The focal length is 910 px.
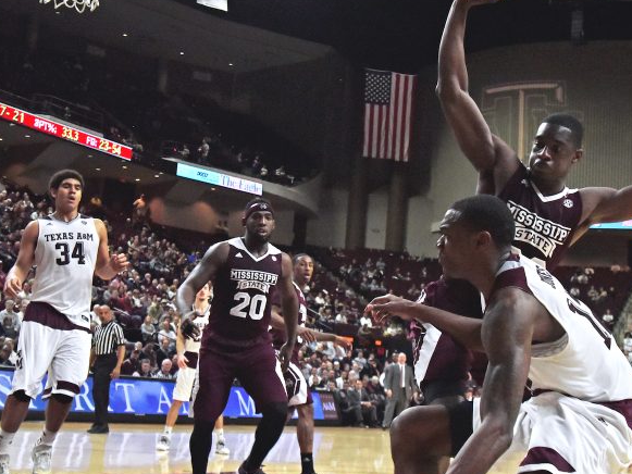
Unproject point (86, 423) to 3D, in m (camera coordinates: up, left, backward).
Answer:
(-2.83, 3.46, -14.05)

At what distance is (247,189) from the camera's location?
31620 millimetres

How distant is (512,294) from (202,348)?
12.3 feet

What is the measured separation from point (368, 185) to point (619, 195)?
3227 centimetres

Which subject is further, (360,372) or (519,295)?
(360,372)

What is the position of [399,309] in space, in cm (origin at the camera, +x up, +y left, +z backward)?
(-24, -28, -303)

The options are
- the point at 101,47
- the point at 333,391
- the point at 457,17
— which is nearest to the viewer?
the point at 457,17

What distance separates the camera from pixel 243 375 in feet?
19.5

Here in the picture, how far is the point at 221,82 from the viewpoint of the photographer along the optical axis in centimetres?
3563

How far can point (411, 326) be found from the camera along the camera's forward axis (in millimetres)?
3903

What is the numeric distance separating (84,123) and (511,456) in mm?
26936

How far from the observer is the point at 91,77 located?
30884 mm

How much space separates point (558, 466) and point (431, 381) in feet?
3.48

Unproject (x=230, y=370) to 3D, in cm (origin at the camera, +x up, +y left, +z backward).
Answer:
(-85, 54, -586)

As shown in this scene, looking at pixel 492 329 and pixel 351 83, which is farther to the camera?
pixel 351 83

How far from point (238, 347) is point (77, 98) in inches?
975

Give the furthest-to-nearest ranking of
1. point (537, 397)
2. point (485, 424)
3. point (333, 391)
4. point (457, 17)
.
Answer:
1. point (333, 391)
2. point (457, 17)
3. point (537, 397)
4. point (485, 424)

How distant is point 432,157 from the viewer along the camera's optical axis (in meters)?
35.0

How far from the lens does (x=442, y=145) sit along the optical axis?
34.6 m

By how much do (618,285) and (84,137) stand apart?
18.3 meters

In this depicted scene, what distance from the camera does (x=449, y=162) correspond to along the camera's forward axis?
112ft

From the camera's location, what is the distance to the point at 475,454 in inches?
90.0

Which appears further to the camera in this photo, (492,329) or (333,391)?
(333,391)
